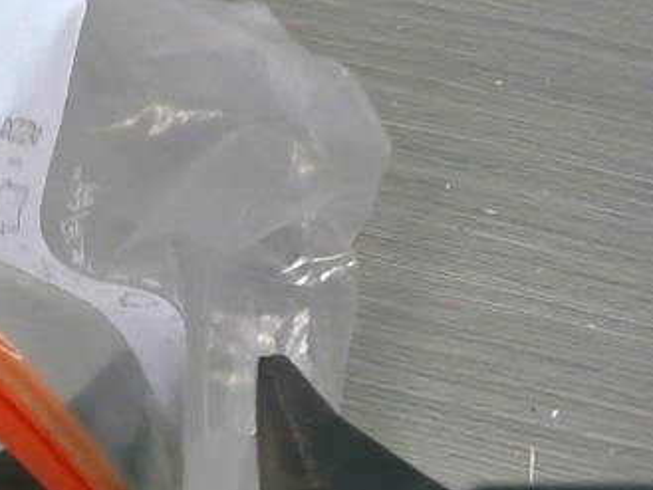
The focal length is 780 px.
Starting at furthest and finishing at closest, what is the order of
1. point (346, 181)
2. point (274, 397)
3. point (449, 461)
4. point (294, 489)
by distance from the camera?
point (346, 181), point (449, 461), point (274, 397), point (294, 489)

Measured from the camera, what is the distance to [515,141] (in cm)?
37.3

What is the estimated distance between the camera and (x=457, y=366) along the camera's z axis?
1.116 feet

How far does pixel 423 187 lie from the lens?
36.3 cm

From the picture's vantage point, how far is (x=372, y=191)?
14.12 inches

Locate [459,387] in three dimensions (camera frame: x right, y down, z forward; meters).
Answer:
(0.055, 0.060, 0.338)

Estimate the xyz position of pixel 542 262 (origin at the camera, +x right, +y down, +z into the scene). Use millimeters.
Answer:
(93, 8, 358)

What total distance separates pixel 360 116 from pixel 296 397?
0.870ft

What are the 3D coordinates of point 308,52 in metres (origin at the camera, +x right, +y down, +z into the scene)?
(-0.009, -0.091, 0.377)

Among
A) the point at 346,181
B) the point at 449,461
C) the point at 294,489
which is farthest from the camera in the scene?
the point at 346,181

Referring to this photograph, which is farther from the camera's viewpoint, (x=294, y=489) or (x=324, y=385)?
(x=324, y=385)

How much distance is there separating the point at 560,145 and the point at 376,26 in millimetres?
102

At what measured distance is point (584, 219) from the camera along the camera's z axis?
36.5cm

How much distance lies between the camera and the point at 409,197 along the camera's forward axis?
0.361m

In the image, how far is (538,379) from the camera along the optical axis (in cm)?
34.2

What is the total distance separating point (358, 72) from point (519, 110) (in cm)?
7.6

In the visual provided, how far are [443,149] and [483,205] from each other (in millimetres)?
31

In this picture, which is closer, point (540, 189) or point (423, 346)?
point (423, 346)

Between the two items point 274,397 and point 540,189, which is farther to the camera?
point 540,189

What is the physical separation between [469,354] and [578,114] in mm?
125

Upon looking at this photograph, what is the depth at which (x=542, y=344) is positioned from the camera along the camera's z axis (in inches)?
13.65

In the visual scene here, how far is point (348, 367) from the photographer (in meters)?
0.335

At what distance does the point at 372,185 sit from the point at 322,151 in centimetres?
2.7
